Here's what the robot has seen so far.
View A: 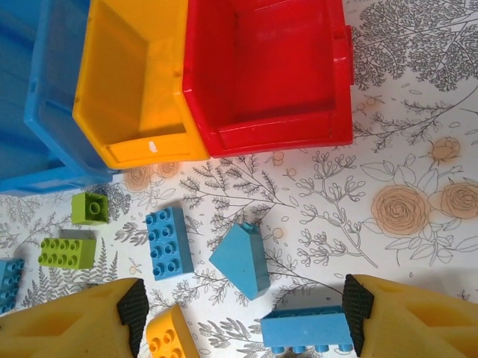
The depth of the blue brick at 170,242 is 27.0 centimetres.
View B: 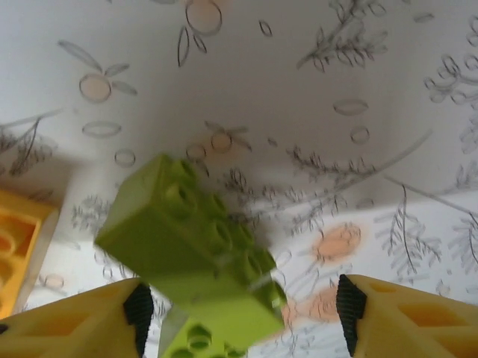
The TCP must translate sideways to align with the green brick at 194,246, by 1.3 centimetres to the left.
